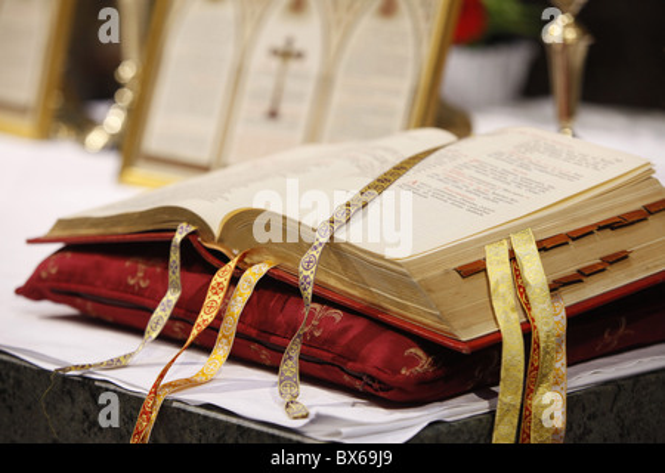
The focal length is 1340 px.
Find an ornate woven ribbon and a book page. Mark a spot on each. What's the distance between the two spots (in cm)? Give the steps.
Ornate woven ribbon: pixel (311, 272), depth ≈ 87.8 cm
Book page: pixel (282, 179), depth ≈ 98.7 cm
Offset in the image plane ≈ 6.9 cm
Depth offset = 98.7 − 87.8 = 10.9 cm
Total distance = √(offset in the image plane² + depth offset²) = √(6.9² + 10.9²) = 12.9 cm
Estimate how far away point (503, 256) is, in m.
0.884
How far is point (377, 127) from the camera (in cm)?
139.2
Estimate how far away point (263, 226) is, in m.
0.922
